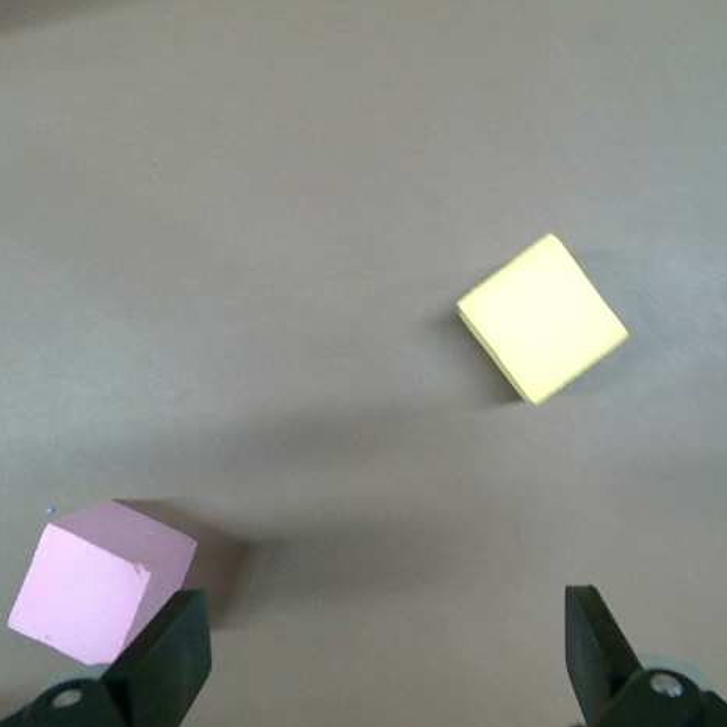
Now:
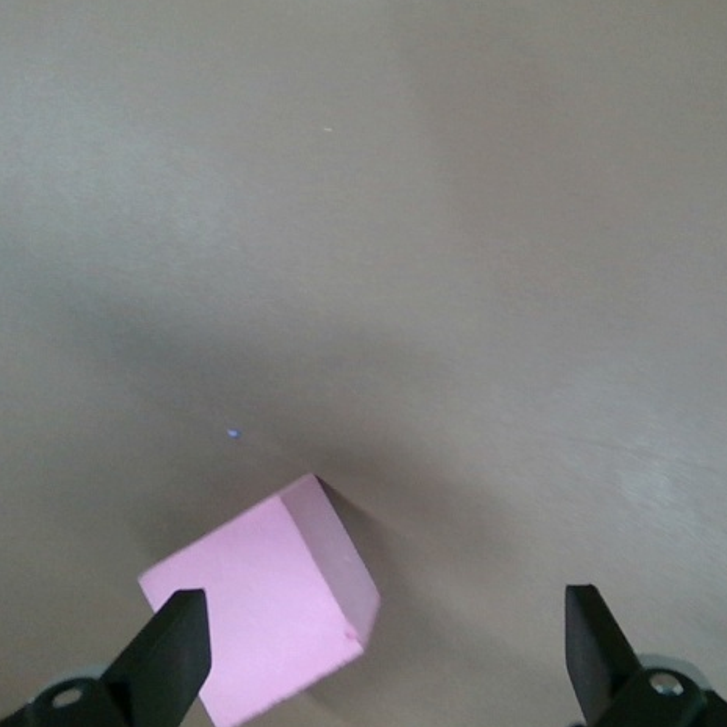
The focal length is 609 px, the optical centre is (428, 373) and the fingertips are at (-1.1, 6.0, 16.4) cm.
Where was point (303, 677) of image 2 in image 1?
[118, 612]
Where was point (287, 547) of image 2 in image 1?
[72, 548]
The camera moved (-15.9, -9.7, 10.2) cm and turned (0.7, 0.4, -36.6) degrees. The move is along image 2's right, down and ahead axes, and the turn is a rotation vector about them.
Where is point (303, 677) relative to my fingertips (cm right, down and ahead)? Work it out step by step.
Match in image 1: (118, 612)
Lens distortion: small
Corrected for the turn = (118, 612) rotated by (-0.7, -0.4, 36.6) degrees = (28, 386)
Parallax in y = 386 - 677 = -291 px
Pixels from centre = 386 - 373 = 13 px
Depth = (focal length * move down - pixels from centre * move ahead) / parallax = (609 * (-9.7) - 13 * 10.2) / (-291) = (-5907.3 - 132.6) / (-291) = -6039.9 / (-291) = 20.8 cm
Right of the camera = (x - centre x) * depth / focal length = (303 - 428) * 20.8 / 609 = -4.3 cm
Down from the camera = (y - centre y) * depth / focal length = (677 - 373) * 20.8 / 609 = 10.4 cm
Offset = (right, down, depth) - fingertips = (-4.3, 10.4, 20.8) - (-1.1, 6.0, 16.4) = (-3.2, 4.4, 4.4) cm
Would the fingertips close on that exact spot? no
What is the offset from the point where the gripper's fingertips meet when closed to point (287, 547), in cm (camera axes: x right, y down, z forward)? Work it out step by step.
Match in image 1: (72, 548)
Lens distortion: small
Corrected for the turn = (72, 548) rotated by (-0.7, -0.4, 36.6) degrees = (29, 306)
Parallax in x = 29 - 287 = -258 px
Pixels from centre = 29 - 428 = -399 px
Depth = (focal length * move right - pixels from centre * move ahead) / parallax = (609 * (-15.9) - (-399) * 10.2) / (-258) = (-9683.1 - (-4069.8)) / (-258) = -5613.3 / (-258) = 21.8 cm
Right of the camera = (x - centre x) * depth / focal length = (287 - 428) * 21.8 / 609 = -5.0 cm
Down from the camera = (y - centre y) * depth / focal length = (547 - 373) * 21.8 / 609 = 6.2 cm
Offset = (right, down, depth) - fingertips = (-5.0, 6.2, 21.8) - (-1.1, 6.0, 16.4) = (-3.9, 0.2, 5.4) cm
Would the fingertips close on that exact spot? no
